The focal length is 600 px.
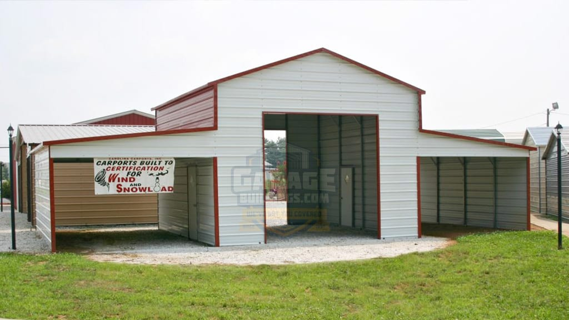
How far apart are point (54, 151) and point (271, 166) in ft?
72.6

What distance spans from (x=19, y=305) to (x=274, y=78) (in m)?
8.91

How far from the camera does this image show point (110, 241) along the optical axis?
16.9 m

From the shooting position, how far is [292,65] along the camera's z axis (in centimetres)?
1581

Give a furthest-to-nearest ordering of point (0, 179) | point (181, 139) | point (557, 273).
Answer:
1. point (0, 179)
2. point (181, 139)
3. point (557, 273)

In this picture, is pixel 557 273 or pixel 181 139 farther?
pixel 181 139

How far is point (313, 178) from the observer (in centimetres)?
2153

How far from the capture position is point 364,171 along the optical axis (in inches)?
755

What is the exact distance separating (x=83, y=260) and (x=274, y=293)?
186 inches

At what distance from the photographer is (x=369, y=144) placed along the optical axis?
61.5 feet

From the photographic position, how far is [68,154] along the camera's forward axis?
13578 mm

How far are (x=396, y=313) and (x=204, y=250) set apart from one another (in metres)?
6.92

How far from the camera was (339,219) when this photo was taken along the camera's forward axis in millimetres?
20609

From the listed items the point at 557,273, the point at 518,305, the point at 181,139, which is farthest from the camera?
the point at 181,139

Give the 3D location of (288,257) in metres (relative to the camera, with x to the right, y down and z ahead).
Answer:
(0.09, 2.17, 13.41)

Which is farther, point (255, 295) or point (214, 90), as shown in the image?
point (214, 90)

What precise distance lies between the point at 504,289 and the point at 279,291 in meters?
3.68

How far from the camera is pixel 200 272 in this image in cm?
1115

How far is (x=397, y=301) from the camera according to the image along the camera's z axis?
9312 millimetres

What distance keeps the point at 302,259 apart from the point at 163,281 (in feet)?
12.2

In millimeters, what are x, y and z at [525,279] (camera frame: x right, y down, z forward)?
(4182, 2065, 10445)

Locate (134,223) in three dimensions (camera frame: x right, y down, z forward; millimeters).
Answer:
(-5644, 2368, 22641)

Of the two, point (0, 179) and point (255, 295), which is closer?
point (255, 295)
